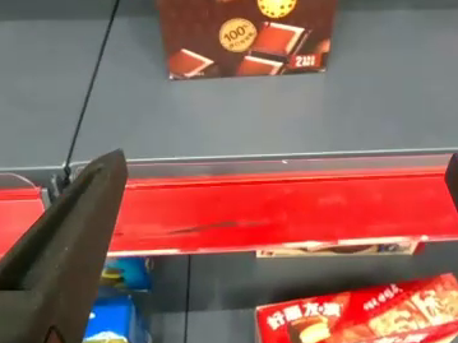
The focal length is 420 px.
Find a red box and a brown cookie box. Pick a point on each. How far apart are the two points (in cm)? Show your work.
Red box: pixel (365, 324), depth ≈ 43.4 cm
Brown cookie box: pixel (245, 12), depth ≈ 20.5 cm
Difference across the image ≈ 26.3 cm
Depth difference = 43.4 - 20.5 = 22.9 cm
Total distance = √(difference across the image² + depth difference²) = √(26.3² + 22.9²) = 34.9 cm
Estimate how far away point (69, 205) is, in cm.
9.5
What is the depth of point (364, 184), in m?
0.194
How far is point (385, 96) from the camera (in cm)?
22.5
